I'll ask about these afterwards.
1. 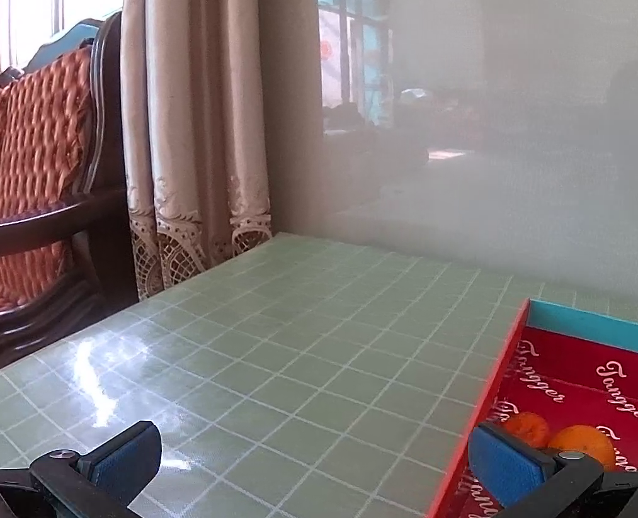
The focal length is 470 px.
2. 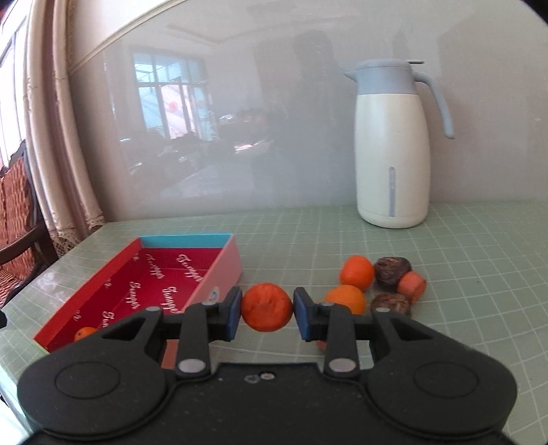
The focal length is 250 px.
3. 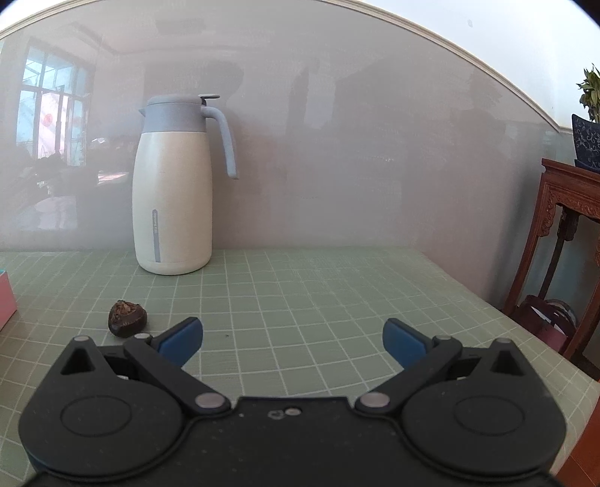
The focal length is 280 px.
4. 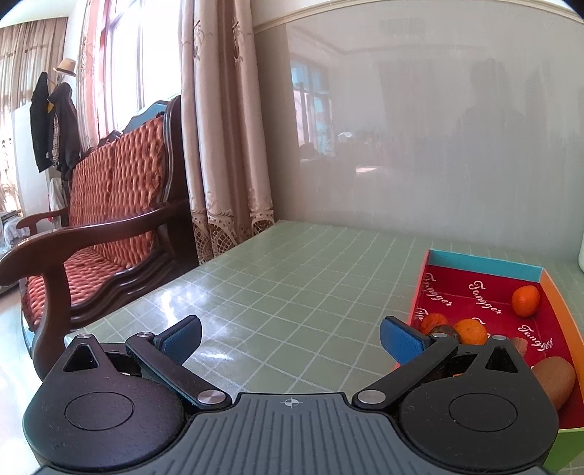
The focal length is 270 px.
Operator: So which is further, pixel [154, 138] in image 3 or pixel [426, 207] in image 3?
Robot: pixel [426, 207] in image 3
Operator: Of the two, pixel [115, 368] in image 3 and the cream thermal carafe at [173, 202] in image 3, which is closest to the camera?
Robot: pixel [115, 368] in image 3
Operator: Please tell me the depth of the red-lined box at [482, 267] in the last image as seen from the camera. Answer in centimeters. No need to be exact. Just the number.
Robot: 27
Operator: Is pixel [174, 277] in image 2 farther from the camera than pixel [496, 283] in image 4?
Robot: Yep
